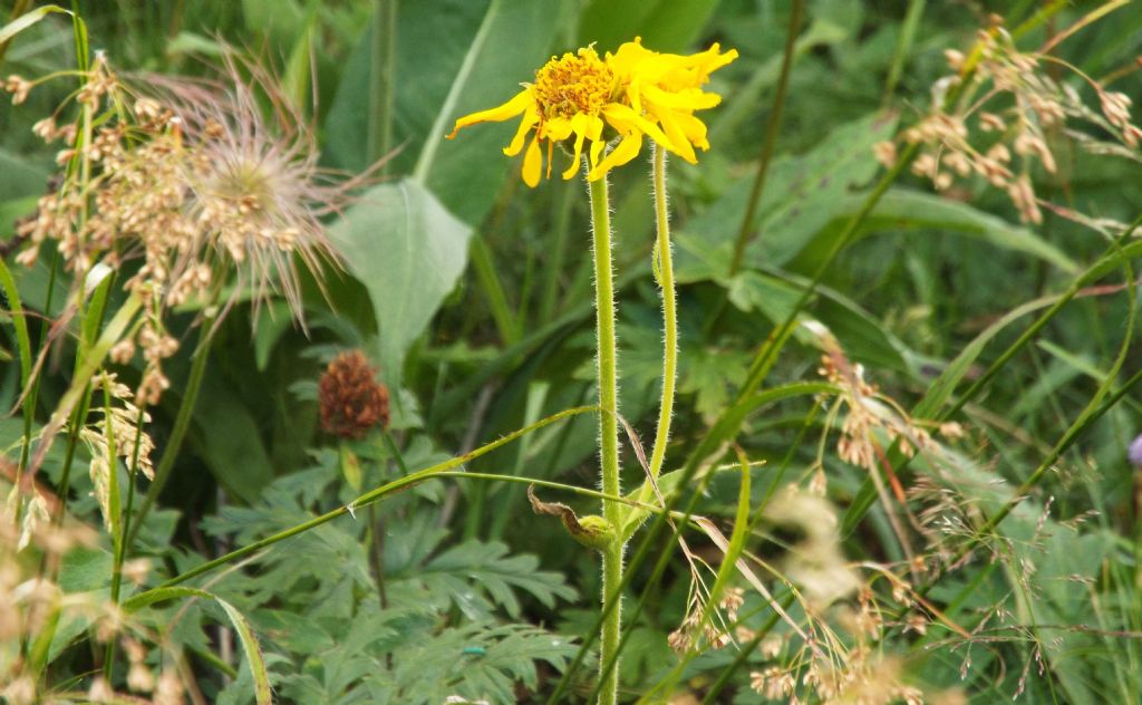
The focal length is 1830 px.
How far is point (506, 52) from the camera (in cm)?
66.3
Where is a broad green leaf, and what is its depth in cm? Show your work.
Pixel: (400, 261)
Opposite edges: (396, 386), (400, 183)
Apparent size = √((400 - 396)² + (386 - 183)²) = 203 px
Real size ≈ 5.8 cm
Distance from the camera = focal length × real size / apparent size = 1830 × 5.8 / 203 = 52.3 cm
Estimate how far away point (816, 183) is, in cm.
63.5
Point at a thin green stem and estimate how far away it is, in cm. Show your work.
Pixel: (666, 314)
Opposite edges: (659, 146), (661, 471)
Apparent size = √((661 - 659)² + (471 - 146)²) = 325 px
Real size ≈ 6.9 cm
Distance from the camera = focal length × real size / apparent size = 1830 × 6.9 / 325 = 38.9 cm
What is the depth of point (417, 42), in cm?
67.0
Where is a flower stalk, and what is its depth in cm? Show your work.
Pixel: (606, 433)
Opposite edges: (601, 182), (610, 703)
Apparent size = √((610 - 601)² + (703 - 182)²) = 521 px
Real size ≈ 10.9 cm
Distance from the camera = focal length × real size / apparent size = 1830 × 10.9 / 521 = 38.3 cm
